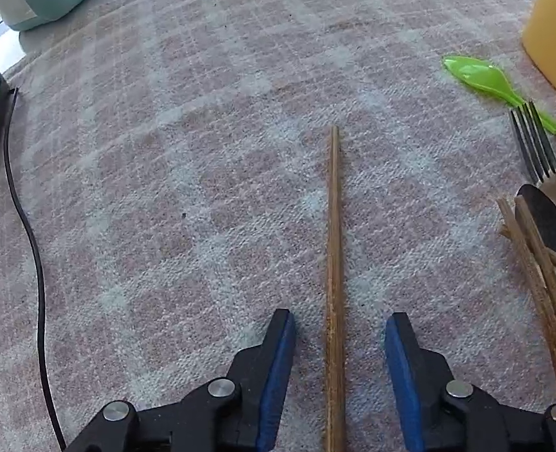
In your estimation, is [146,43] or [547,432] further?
[146,43]

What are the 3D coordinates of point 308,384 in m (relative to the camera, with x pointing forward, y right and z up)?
(0.118, 0.010, -0.057)

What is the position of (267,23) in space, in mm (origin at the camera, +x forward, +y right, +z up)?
(196, -11, 126)

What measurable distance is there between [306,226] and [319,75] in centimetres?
8.5

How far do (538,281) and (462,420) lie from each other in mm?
82

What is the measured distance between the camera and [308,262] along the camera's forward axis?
0.443 feet

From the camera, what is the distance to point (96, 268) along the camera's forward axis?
146mm

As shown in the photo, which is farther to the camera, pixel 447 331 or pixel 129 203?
pixel 129 203

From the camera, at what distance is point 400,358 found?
9.1 cm

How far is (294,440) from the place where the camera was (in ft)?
0.36

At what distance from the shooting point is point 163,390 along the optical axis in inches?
4.83

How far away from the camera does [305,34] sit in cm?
18.8

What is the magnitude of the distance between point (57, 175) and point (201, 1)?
0.512 feet

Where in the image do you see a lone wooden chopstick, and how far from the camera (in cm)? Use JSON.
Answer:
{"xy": [333, 272], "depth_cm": 13.1}

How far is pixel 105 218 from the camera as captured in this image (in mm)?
155

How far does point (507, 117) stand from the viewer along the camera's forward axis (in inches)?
5.95

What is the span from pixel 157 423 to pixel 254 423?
0.02 meters

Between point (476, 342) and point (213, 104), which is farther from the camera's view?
point (213, 104)
